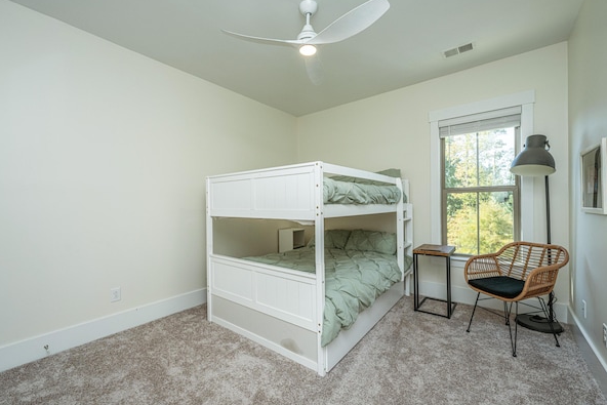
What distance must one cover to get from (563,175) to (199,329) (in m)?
3.59

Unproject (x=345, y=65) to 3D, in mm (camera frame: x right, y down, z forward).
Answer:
(420, -1399, 2806)

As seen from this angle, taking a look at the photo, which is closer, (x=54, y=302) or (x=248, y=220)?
(x=54, y=302)

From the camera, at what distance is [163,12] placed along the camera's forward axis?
6.72ft

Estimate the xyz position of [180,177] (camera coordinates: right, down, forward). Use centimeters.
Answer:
(-131, -26, 289)

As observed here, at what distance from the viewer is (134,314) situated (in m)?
2.47

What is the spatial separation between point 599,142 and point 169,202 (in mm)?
3385

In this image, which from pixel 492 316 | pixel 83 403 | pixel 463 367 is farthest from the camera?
pixel 492 316

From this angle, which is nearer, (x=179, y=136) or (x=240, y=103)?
(x=179, y=136)

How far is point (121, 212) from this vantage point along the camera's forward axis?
244cm

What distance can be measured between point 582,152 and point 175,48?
11.1ft

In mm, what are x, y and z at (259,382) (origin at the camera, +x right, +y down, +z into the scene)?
(-275, 1134, 1699)

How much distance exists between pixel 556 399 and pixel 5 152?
3.81 meters

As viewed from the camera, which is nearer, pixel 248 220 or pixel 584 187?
pixel 584 187

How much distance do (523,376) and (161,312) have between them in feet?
9.69

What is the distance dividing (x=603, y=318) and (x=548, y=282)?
504 mm

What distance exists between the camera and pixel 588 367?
1.81 meters

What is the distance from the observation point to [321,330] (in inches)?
70.0

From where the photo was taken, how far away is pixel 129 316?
244 centimetres

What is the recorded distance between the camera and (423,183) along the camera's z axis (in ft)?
10.7

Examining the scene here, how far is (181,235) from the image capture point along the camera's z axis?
9.53 ft

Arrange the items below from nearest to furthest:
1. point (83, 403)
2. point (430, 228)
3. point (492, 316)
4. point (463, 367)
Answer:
point (83, 403)
point (463, 367)
point (492, 316)
point (430, 228)

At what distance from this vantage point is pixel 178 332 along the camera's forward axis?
93.0 inches
